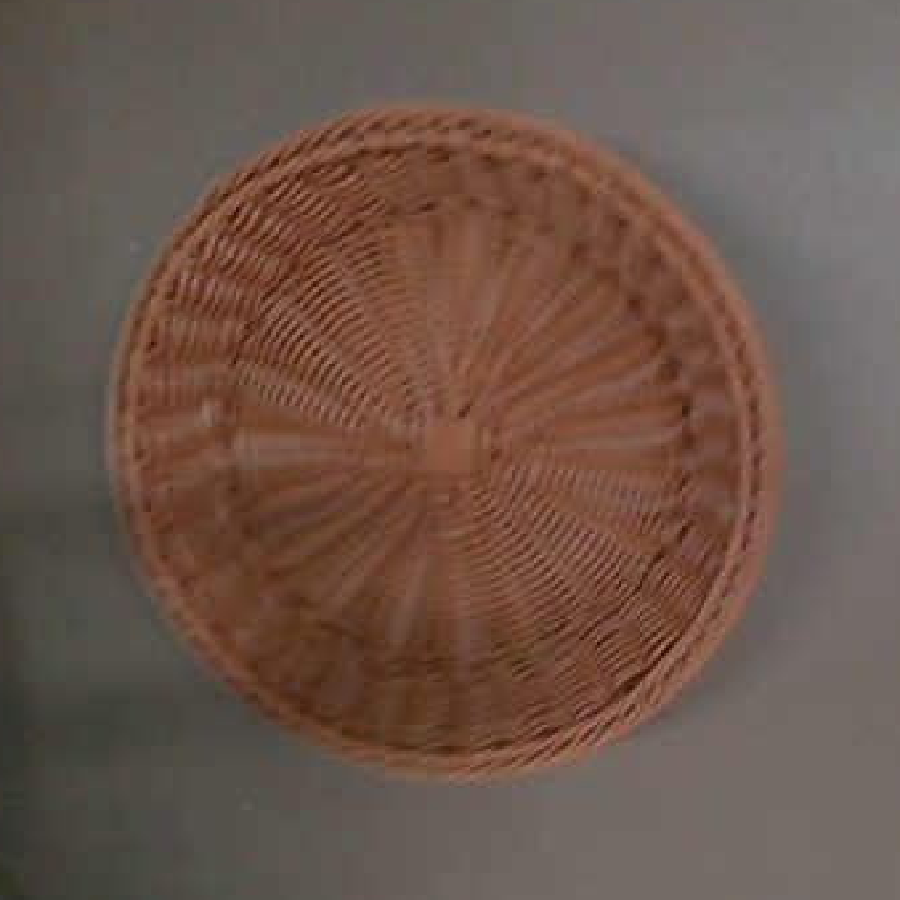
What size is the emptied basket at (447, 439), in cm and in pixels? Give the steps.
Real size ≈ 29.2 cm
Opposite edges: (444, 107), (444, 773)
Apparent size = 773 − 107 = 666 px
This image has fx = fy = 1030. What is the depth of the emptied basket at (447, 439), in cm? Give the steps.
Depth = focal length × real size / apparent size = 1030 × 29.2 / 666 = 45.2 cm
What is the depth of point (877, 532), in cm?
50.3
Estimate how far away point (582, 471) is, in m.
0.486
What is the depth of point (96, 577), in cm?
52.0
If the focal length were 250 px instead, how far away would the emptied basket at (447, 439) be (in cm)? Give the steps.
Depth = focal length × real size / apparent size = 250 × 29.2 / 666 = 11.0 cm
